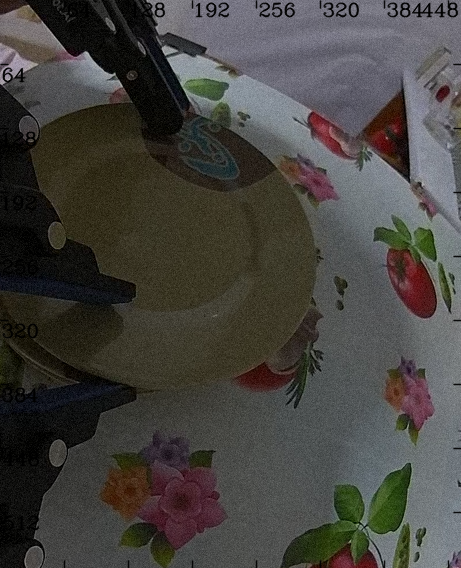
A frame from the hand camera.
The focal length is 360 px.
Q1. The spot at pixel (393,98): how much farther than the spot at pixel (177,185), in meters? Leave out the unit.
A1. 0.724

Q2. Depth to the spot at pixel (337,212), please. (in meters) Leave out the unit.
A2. 0.268

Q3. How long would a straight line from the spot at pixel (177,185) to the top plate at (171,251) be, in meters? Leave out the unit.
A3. 0.040

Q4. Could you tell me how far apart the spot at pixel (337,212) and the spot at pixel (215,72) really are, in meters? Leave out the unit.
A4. 0.187

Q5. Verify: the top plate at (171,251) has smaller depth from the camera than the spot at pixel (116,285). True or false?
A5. false

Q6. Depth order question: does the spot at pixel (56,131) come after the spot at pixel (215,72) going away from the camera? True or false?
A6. false

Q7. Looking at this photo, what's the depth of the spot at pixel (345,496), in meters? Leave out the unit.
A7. 0.163

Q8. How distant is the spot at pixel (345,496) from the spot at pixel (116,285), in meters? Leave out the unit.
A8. 0.164

